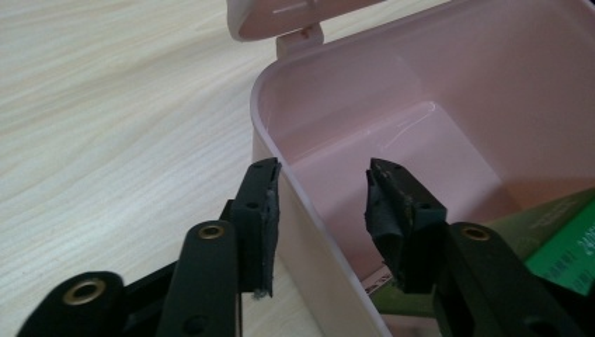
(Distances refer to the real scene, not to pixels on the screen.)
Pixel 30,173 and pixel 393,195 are 9.8 in apart.
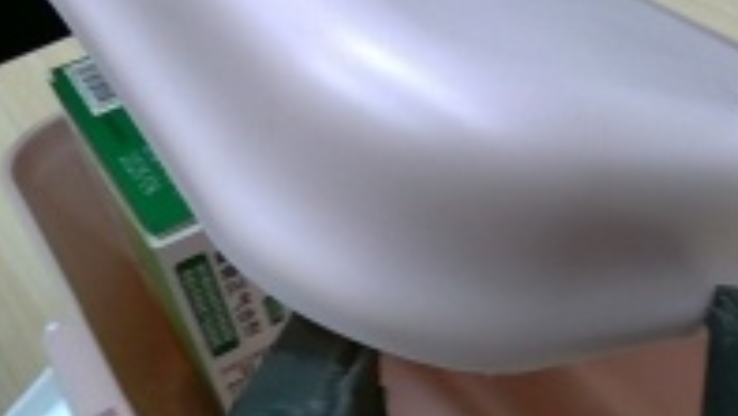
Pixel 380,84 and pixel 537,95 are 0.6 in apart.
